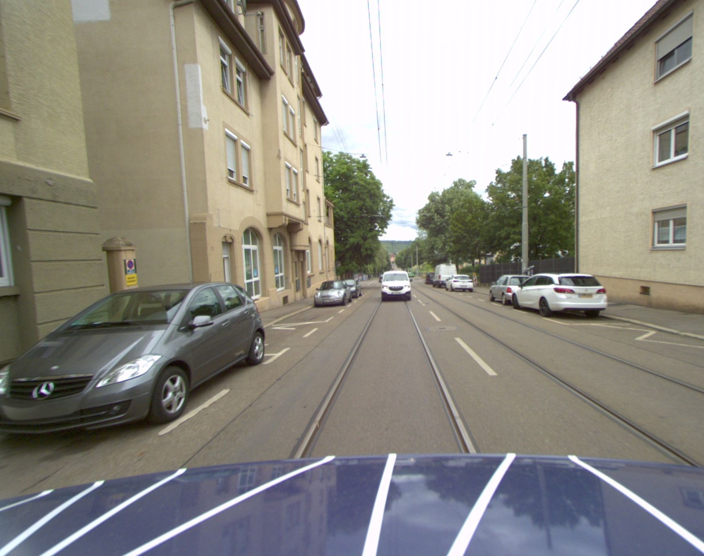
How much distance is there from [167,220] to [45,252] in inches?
229

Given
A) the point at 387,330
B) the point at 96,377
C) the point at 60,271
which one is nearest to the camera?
the point at 96,377

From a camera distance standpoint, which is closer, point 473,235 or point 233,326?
point 233,326

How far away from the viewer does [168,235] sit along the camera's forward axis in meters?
12.4

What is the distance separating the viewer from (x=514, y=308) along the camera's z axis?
13.4m

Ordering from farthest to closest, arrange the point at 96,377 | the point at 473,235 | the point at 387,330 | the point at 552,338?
the point at 473,235
the point at 387,330
the point at 552,338
the point at 96,377

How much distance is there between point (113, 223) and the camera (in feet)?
40.9

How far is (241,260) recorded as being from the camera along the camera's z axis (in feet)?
47.9

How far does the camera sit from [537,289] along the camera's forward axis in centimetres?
1149

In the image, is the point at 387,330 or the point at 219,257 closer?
the point at 387,330

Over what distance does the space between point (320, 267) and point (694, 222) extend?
2358 cm

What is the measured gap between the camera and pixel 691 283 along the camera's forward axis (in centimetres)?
935

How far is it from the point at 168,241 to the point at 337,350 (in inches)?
299

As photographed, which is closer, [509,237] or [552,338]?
[552,338]

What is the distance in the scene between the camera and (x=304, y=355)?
788cm

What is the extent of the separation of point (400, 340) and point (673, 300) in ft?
30.2

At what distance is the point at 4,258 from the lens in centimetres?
641

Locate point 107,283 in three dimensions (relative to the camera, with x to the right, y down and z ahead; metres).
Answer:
(-5.26, 0.13, 8.40)

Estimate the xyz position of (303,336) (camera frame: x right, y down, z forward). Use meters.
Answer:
(-1.34, 1.73, 10.57)

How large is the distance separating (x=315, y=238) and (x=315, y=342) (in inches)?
742

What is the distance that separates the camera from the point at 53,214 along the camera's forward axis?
6.90 meters

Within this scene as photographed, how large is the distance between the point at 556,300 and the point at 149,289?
13.3 meters

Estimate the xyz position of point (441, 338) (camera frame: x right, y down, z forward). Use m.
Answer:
(2.30, 1.53, 8.70)
